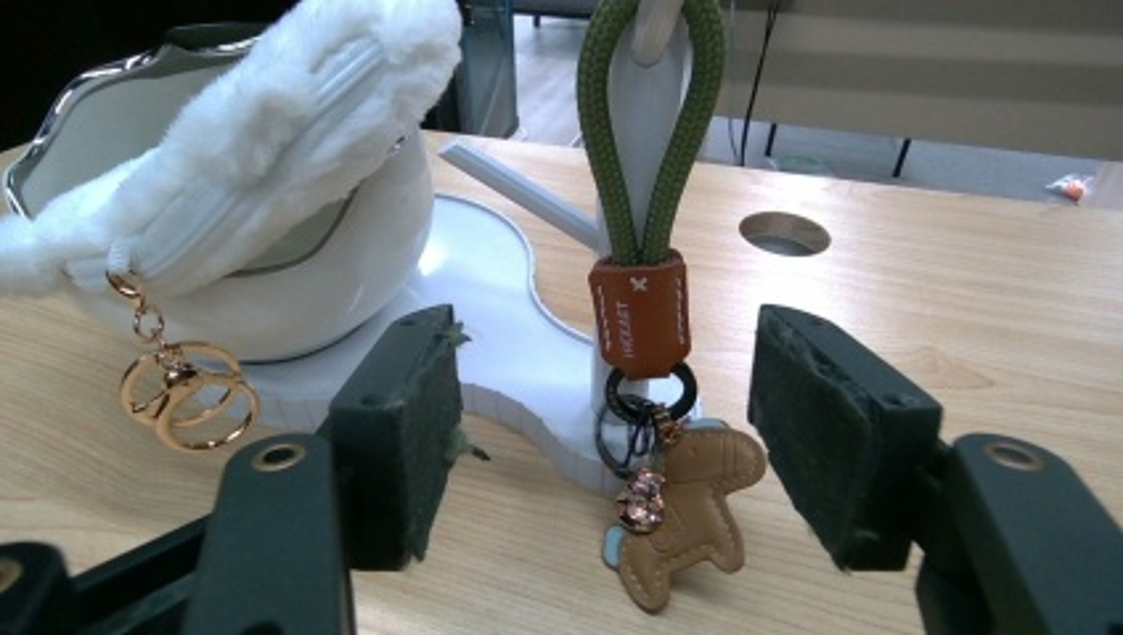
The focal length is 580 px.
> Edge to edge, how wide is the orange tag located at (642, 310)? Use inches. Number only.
0.9
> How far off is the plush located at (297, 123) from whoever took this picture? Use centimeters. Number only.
13.0
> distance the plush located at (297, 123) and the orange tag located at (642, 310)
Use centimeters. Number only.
9.2
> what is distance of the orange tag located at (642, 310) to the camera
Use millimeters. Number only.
146
